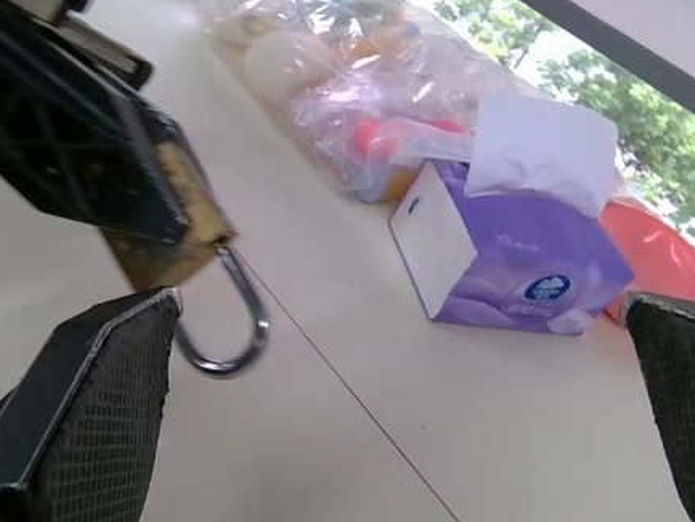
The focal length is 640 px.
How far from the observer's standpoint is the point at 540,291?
0.419 m

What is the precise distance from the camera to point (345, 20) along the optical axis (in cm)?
54.9

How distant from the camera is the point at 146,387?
8.4 cm

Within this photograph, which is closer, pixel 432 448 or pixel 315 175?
pixel 432 448

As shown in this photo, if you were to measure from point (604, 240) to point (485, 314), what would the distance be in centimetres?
8.8

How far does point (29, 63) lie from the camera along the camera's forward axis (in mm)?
114

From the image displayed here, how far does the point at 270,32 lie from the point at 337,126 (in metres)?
0.124

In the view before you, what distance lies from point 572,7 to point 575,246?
0.328 meters

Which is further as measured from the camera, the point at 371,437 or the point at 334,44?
the point at 334,44

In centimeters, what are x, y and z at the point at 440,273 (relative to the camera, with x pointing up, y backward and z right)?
(-0.8, -41.0, 5.9)

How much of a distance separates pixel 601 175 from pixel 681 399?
336 millimetres

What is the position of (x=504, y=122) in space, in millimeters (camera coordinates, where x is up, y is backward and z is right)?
(80, -377, 90)

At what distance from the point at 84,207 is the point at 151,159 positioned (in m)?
0.017

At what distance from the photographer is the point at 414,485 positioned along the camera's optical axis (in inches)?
12.22

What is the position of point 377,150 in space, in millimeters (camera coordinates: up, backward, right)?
(80, -467, 21)

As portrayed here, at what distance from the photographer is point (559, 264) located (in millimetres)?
398

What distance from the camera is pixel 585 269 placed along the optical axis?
406 millimetres

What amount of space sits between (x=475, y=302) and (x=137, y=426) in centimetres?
35.2

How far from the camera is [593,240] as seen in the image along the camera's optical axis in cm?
41.3

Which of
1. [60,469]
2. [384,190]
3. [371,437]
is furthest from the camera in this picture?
[384,190]

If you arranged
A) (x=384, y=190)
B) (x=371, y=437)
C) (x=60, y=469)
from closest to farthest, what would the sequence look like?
1. (x=60, y=469)
2. (x=371, y=437)
3. (x=384, y=190)

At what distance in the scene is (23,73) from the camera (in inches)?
4.49

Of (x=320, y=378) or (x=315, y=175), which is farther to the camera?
(x=315, y=175)
